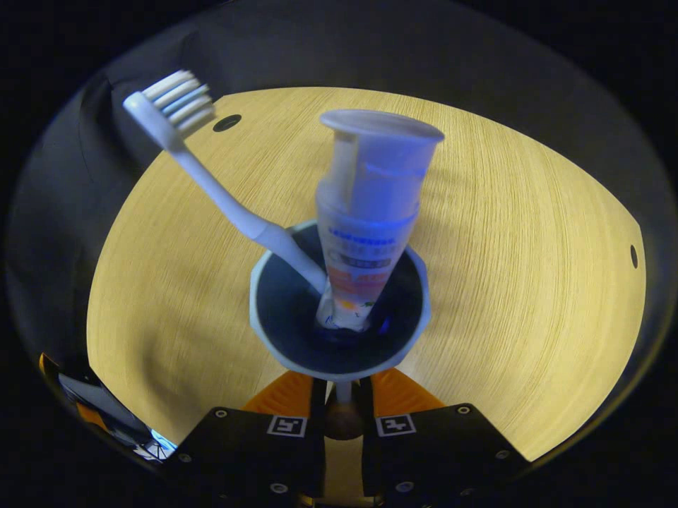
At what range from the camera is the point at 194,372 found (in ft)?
0.62

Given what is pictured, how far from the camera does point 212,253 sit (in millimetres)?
224

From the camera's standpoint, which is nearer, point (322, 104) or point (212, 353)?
point (212, 353)

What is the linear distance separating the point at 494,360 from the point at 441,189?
209 millimetres

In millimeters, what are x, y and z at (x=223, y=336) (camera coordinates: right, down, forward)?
(-119, 96, 197)

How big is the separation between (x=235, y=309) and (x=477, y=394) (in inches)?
10.51

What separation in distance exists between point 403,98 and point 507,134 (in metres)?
0.17

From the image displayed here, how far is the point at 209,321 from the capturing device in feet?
0.67

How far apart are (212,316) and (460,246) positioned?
0.27 meters

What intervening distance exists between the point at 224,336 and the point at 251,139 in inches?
11.53

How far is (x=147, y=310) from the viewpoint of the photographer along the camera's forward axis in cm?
21.5

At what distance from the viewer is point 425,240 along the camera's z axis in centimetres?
20.2

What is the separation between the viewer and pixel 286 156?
24.9cm

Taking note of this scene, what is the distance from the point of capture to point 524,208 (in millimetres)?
198

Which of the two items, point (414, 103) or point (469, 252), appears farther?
point (414, 103)

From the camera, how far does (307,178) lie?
0.771 ft

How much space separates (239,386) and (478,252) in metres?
0.29

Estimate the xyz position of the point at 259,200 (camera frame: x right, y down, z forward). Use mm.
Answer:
(-88, -68, 236)

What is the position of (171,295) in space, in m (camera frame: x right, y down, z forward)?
(-0.203, 0.056, 0.216)

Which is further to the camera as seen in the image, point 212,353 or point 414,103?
point 414,103

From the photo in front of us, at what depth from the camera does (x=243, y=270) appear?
0.705 ft
